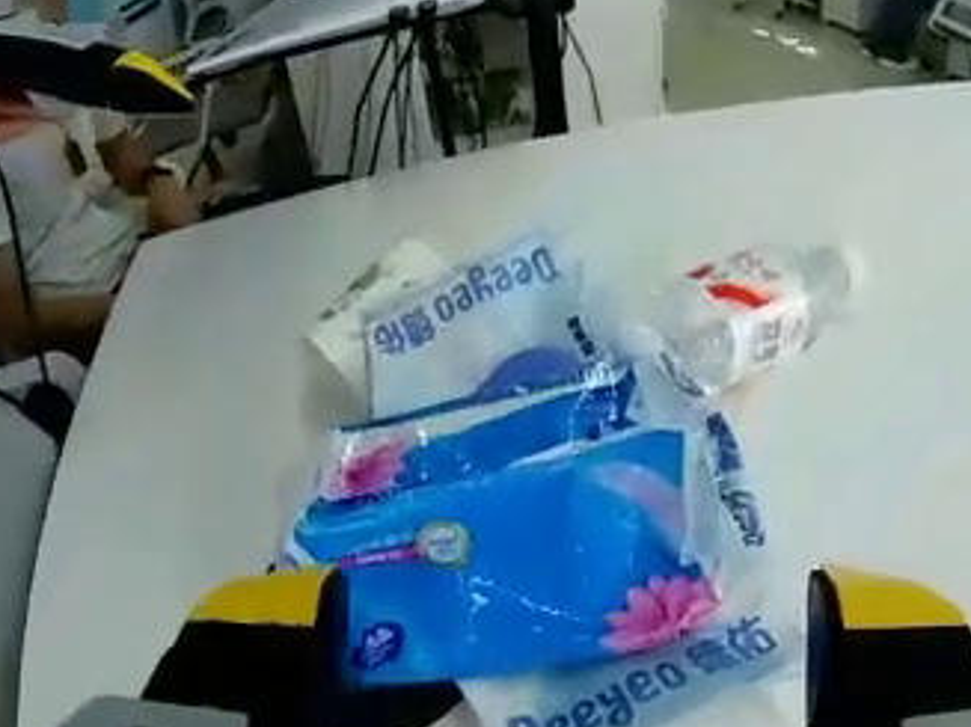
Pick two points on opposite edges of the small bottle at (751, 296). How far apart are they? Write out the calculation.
Real size: about 5.8 cm
Opposite edges: (731, 256), (783, 359)
Size in pixels = sqrt((783 - 731)^2 + (359 - 256)^2) = 115 px
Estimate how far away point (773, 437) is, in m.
0.284
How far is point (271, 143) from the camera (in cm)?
203.9
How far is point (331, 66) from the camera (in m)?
1.674
